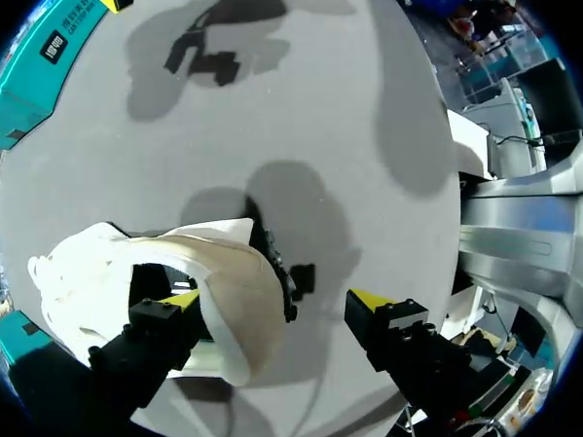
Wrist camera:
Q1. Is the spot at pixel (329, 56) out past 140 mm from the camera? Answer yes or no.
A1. Yes

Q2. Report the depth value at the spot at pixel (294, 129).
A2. 17.6 cm

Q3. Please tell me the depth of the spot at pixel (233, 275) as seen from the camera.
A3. 7.7 cm

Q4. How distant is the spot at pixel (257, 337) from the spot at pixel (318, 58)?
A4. 25.0 cm

